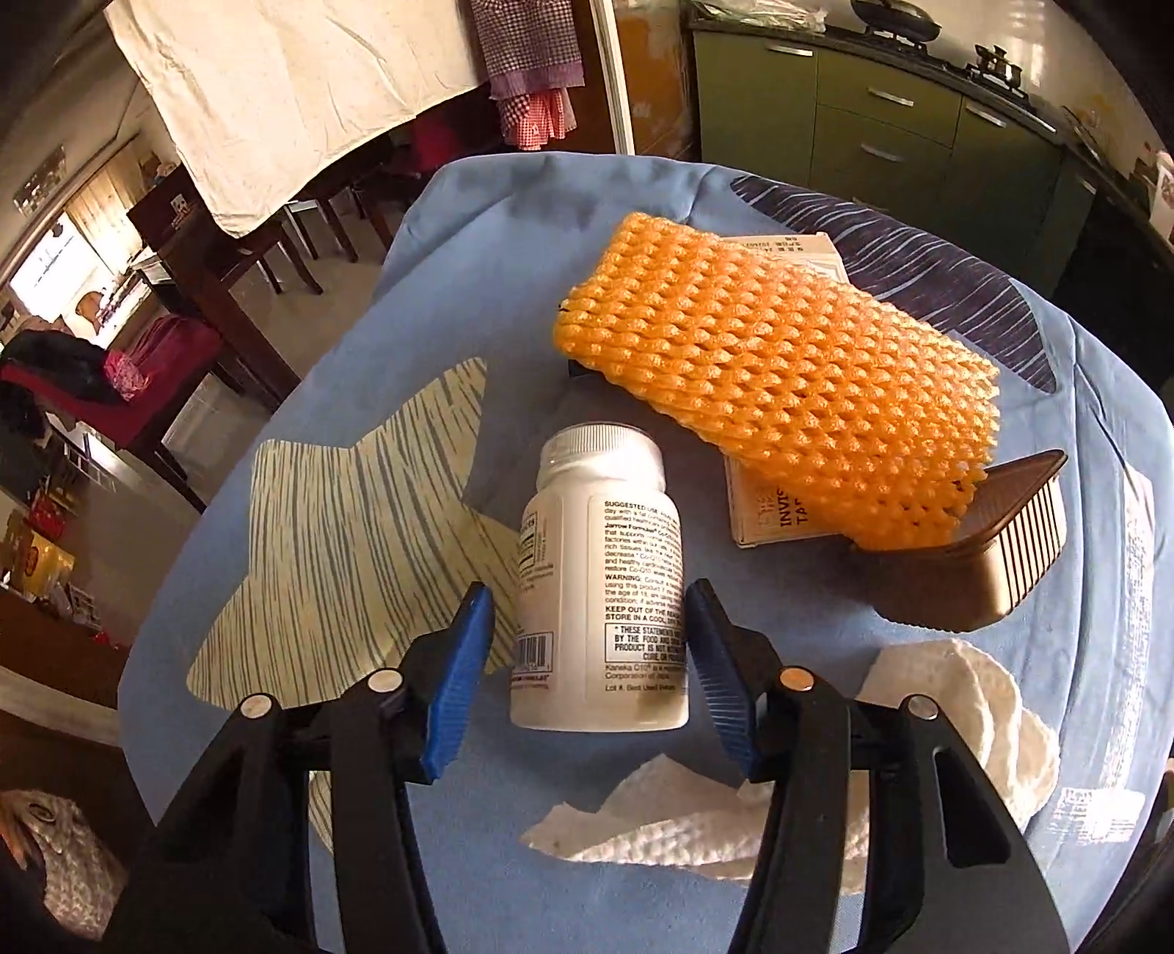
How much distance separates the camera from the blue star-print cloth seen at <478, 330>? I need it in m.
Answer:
approx. 0.224 m
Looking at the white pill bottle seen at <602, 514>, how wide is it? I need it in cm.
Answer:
approx. 4.3 cm
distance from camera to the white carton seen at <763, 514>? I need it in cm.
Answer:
approx. 13.7 cm
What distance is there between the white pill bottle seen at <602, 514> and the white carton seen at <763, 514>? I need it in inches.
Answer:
approx. 2.3 in
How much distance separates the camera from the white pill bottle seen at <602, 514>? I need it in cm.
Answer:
approx. 11.3 cm
